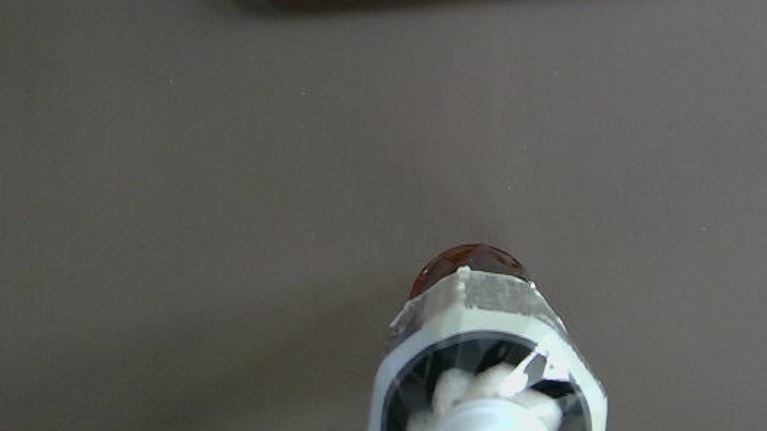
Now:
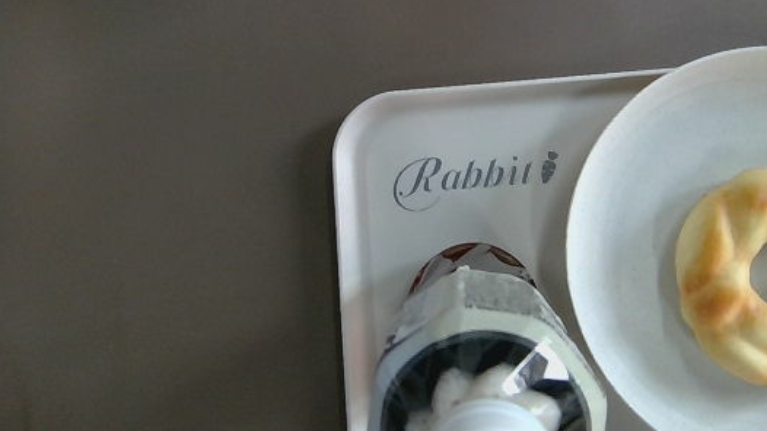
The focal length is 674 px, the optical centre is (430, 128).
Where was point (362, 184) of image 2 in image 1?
out of view
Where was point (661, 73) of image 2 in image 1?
out of view
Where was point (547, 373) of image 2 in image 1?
moved
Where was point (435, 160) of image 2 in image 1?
out of view
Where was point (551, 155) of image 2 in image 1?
out of view
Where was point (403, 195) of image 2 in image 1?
out of view
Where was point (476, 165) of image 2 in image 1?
out of view
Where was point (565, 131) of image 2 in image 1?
out of view
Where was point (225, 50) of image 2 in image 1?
out of view
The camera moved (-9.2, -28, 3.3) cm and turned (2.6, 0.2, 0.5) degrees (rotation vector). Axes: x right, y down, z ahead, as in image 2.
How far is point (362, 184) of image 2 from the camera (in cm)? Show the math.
Match in image 1: out of view, so can't triangulate
Estimated depth ~ 35.4 cm
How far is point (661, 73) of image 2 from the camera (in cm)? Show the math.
Match in image 1: out of view, so can't triangulate
Estimated depth ~ 35.1 cm
